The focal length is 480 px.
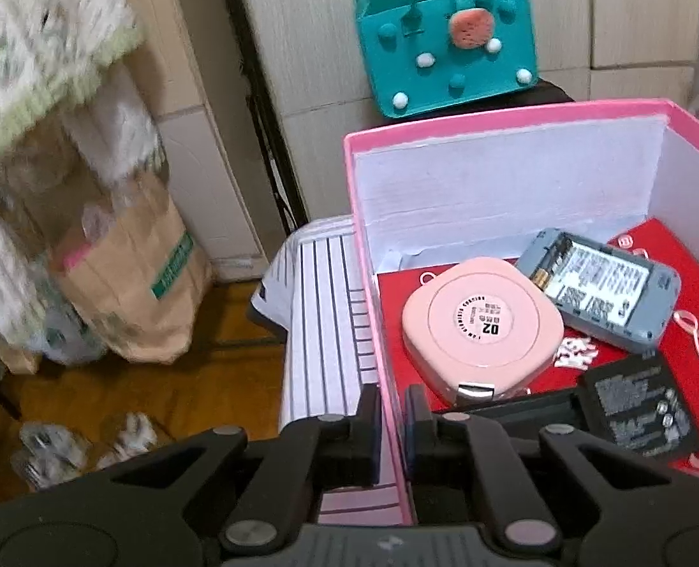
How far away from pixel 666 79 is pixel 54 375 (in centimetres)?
193.0

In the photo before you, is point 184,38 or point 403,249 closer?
point 403,249

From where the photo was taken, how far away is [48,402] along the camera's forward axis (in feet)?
3.892

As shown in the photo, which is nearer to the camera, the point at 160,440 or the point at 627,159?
the point at 627,159

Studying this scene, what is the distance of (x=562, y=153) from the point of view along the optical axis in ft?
0.847

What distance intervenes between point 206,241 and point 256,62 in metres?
0.552

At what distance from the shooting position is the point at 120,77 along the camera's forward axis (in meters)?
0.890

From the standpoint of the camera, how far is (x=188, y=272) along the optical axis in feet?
3.440

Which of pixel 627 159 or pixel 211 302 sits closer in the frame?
pixel 627 159

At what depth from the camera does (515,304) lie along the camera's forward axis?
235 millimetres

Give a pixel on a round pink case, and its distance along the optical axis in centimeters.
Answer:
[481, 328], 23.0 centimeters

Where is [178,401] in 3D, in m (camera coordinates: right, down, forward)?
(-0.434, 0.294, 1.120)

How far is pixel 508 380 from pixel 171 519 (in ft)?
0.595

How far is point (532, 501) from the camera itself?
6.4 centimetres

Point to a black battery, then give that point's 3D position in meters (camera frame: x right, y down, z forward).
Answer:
[641, 404], at (0.141, 0.060, 0.196)

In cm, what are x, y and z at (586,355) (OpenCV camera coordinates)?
(13.0, 4.0, 23.7)

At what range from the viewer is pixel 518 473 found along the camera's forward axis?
74 millimetres

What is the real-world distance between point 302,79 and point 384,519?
0.878m

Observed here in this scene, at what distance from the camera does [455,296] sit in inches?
9.58
